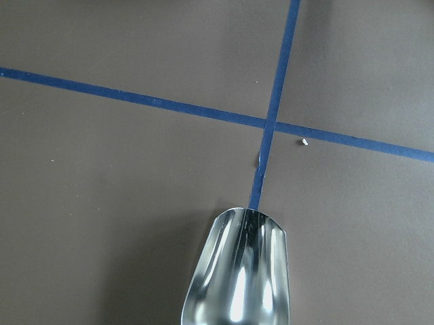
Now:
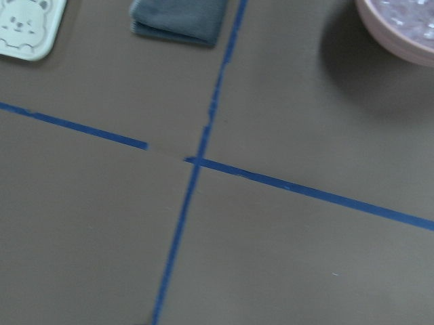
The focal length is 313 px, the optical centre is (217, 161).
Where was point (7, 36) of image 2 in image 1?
out of view
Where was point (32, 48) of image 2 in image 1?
out of view
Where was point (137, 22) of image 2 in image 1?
out of view
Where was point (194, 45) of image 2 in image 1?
out of view
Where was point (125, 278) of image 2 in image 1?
out of view
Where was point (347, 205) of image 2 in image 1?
[32, 80]
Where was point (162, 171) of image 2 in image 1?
out of view
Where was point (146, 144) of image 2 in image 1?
out of view
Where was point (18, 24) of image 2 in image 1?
out of view
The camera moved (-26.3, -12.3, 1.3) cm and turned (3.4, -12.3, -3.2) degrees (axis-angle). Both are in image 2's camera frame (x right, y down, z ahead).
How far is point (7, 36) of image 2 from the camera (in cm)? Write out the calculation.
Match in image 1: out of view, so can't triangulate
Depth by eye ≈ 49.4 cm
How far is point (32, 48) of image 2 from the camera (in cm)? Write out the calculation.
Match in image 1: out of view, so can't triangulate
Depth by eye ≈ 48.0 cm
